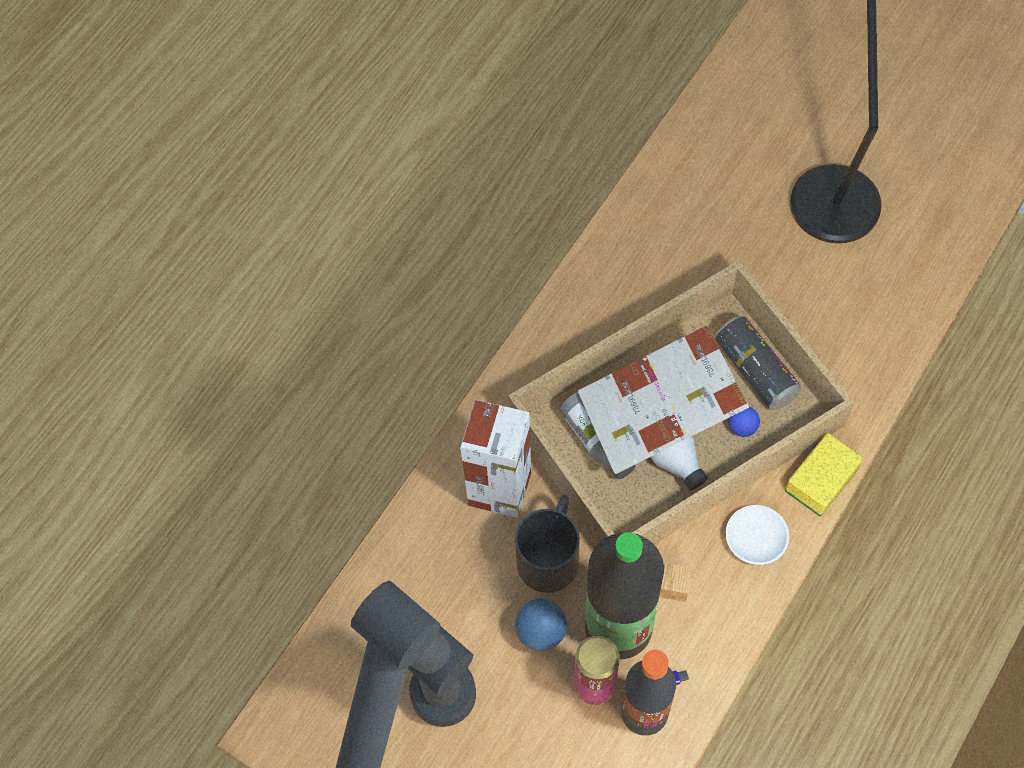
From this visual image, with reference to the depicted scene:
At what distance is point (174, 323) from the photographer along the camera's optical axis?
3046 mm

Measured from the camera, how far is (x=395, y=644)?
1580mm

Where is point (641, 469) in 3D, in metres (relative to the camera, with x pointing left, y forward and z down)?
(-0.176, 2.108, 0.116)

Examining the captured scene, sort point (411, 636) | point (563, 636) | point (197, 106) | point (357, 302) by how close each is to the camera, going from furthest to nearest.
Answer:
point (197, 106)
point (357, 302)
point (563, 636)
point (411, 636)

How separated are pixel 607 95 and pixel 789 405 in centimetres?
129.3

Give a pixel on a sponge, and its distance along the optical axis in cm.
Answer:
(823, 474), 205.9 cm

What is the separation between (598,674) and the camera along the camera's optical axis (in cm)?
185.4

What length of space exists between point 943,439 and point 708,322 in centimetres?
89.4

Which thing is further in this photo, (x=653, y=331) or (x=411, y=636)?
(x=653, y=331)

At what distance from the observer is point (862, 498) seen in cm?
285.3

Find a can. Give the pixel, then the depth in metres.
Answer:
(596, 670), 1.856 metres

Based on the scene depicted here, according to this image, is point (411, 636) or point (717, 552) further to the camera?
point (717, 552)

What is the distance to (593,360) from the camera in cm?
212.8

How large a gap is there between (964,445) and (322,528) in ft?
3.937

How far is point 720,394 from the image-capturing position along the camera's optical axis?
2022 mm

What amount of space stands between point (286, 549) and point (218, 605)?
0.514ft

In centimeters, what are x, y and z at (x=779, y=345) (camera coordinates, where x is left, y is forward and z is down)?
(-37.3, 216.6, -5.4)

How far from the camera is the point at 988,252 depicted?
224.4cm

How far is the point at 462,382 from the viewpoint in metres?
2.975
